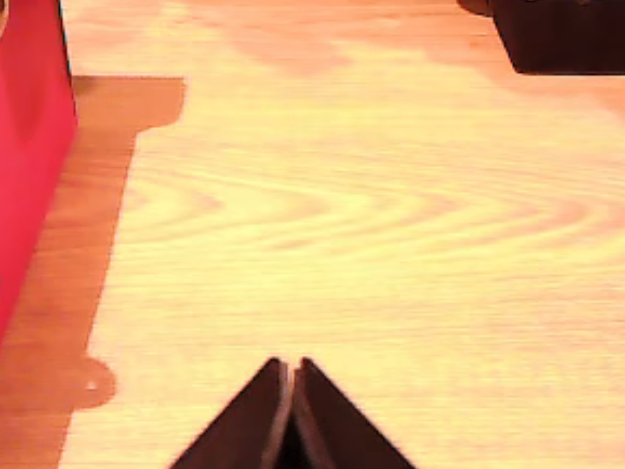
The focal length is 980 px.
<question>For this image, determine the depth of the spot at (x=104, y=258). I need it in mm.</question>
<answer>342 mm.</answer>
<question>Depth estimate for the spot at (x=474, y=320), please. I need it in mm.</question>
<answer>320 mm.</answer>
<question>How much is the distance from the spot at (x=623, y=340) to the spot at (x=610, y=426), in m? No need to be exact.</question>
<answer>0.04 m.</answer>
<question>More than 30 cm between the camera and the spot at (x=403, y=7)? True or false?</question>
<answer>True.</answer>
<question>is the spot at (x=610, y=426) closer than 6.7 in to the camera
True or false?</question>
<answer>False.</answer>
